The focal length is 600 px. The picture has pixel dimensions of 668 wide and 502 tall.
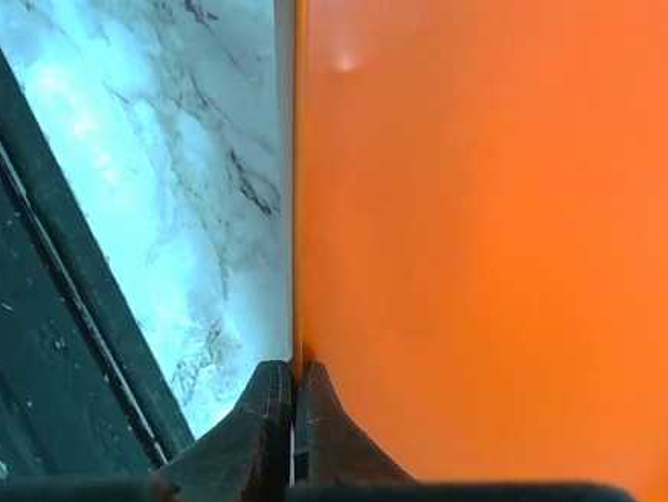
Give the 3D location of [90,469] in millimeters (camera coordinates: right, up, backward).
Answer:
(-110, -98, -260)

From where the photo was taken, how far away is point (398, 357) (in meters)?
0.181

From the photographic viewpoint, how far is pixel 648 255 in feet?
0.618

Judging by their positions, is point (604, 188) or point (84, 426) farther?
point (84, 426)

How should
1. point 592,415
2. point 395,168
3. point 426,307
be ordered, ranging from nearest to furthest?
point 395,168, point 426,307, point 592,415

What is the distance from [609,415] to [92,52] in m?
0.243

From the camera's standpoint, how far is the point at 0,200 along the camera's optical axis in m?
0.241

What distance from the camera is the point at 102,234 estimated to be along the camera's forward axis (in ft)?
0.812

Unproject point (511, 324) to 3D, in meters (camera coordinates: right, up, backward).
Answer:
(0.056, -0.023, -0.188)

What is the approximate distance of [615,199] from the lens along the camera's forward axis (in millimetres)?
175

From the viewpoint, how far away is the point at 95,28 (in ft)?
0.774

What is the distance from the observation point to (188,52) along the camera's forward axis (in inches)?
9.51

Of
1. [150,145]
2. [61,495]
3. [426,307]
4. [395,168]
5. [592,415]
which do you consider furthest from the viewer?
[150,145]

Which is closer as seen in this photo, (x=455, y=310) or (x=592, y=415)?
(x=455, y=310)

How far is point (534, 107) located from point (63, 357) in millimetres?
211

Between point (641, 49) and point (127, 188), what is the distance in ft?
0.616

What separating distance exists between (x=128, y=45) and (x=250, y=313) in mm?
119

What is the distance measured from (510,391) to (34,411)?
19.9 centimetres

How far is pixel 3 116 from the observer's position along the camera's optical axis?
23.6 centimetres

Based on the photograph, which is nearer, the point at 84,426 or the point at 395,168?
the point at 395,168

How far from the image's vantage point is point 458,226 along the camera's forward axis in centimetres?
16.7

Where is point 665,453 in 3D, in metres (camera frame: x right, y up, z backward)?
(0.138, -0.084, -0.242)
